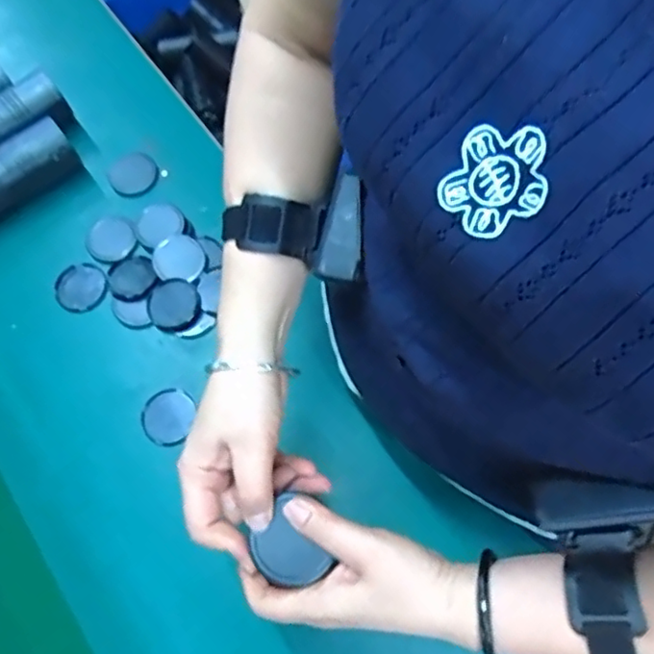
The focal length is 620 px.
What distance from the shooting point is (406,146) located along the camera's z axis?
0.218 meters

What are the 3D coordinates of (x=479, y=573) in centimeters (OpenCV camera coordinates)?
(8.6, 13.9, 34.9)

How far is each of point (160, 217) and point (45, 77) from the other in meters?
0.199

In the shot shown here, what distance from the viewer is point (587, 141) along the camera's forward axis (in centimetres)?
18.3

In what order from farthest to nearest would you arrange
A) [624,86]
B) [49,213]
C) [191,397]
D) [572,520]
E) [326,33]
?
[49,213], [191,397], [326,33], [572,520], [624,86]

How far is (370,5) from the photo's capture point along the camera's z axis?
0.713 ft

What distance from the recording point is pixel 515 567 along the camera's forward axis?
0.344 metres

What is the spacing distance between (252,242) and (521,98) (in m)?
0.217

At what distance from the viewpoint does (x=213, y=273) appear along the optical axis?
0.613 m

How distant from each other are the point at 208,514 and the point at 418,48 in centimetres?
27.9

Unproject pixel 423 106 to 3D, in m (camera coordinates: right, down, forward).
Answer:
(0.033, -0.075, 0.212)

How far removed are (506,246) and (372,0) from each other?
0.323 ft

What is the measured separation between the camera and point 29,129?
62.5 centimetres

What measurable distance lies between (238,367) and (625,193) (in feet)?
0.822

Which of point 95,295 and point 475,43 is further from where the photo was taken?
point 95,295

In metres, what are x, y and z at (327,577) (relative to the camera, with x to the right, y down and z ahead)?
(0.000, 0.146, 0.360)

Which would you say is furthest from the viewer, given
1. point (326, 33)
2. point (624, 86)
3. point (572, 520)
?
point (326, 33)

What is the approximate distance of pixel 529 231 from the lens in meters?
0.198

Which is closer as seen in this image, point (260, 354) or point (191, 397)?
point (260, 354)

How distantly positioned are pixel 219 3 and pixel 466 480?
4.370ft

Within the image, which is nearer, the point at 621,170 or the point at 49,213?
the point at 621,170

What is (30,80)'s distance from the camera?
2.129 ft

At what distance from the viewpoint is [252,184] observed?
1.247 ft
